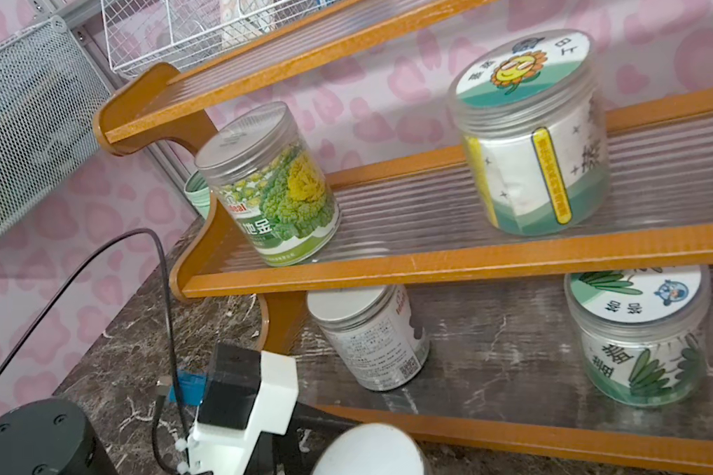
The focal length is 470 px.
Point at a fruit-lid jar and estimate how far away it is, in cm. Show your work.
Pixel: (527, 108)
Edges: (464, 146), (605, 123)
Apparent span = sqrt((605 - 464)**2 + (146 - 123)**2) = 143 px
Actual span ~ 7.9 cm
Distance = focal length * actual span / apparent span = 470 * 7.9 / 143 = 26.0 cm
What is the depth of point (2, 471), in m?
0.218
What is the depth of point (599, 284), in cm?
32.0
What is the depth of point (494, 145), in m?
0.270
